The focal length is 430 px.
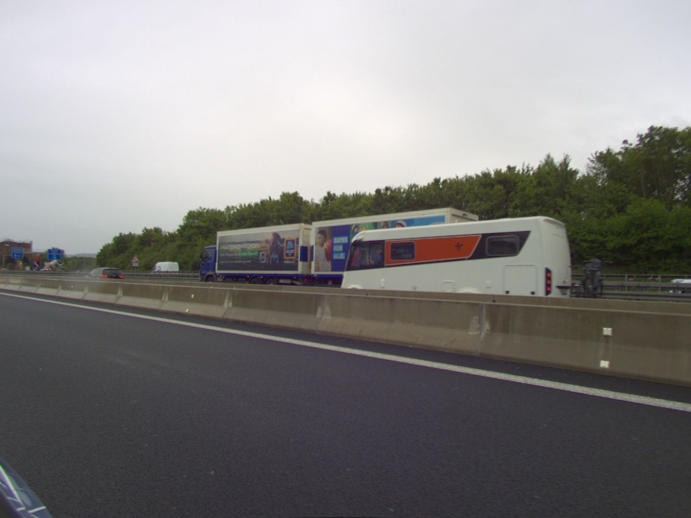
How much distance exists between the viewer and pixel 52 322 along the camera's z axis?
11424mm

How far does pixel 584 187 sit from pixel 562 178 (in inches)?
134

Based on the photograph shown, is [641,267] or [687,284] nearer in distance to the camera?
[641,267]

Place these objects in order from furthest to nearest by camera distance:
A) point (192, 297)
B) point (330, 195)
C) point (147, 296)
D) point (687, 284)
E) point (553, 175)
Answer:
point (330, 195) > point (553, 175) > point (147, 296) > point (192, 297) > point (687, 284)

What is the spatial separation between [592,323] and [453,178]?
5415cm

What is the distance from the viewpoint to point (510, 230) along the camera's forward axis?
11.2 metres

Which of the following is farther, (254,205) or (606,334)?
(254,205)

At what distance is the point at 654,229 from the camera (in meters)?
9.26

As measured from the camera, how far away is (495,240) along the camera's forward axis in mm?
11398

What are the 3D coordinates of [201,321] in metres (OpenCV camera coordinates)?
(-3.73, 1.58, 11.12)

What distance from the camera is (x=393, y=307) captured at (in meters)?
7.92

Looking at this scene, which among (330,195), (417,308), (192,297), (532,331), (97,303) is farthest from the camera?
(330,195)

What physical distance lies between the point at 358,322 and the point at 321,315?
1004mm

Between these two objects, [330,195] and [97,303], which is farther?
[330,195]

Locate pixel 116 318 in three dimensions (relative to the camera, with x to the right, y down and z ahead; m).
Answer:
(-6.58, 1.65, 12.37)

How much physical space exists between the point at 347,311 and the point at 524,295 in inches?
196

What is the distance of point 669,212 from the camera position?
37.4 meters

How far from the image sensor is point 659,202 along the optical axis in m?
36.2

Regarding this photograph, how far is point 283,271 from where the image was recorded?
75.2 feet

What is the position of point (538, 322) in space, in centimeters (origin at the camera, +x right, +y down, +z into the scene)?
(280, 89, 626)

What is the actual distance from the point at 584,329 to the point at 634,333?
1.82ft

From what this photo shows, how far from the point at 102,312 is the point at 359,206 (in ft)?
163

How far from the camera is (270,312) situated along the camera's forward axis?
10.2 meters
